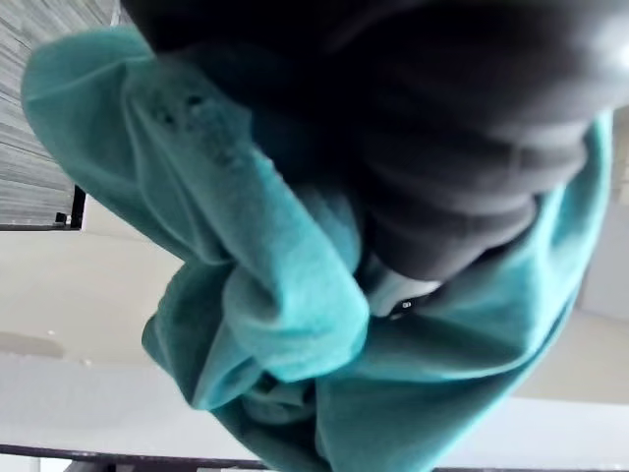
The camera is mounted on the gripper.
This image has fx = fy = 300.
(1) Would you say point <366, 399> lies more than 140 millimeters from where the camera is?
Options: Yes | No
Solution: No
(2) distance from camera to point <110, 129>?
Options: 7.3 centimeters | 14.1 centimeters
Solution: 7.3 centimeters
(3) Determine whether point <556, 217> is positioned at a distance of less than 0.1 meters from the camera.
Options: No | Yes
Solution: Yes
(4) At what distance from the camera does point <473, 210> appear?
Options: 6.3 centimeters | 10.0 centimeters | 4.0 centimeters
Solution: 6.3 centimeters
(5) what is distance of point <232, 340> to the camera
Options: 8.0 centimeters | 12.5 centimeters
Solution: 8.0 centimeters
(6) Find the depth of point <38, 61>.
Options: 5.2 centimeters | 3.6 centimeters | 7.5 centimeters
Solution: 7.5 centimeters
